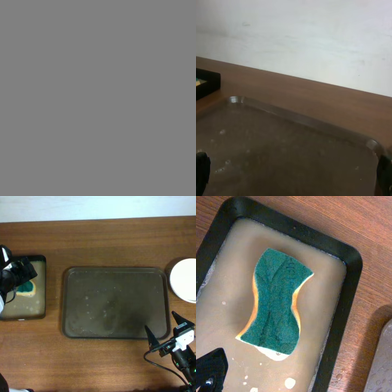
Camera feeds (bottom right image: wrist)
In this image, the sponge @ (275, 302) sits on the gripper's left.
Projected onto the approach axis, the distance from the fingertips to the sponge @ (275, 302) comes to 114 millimeters.
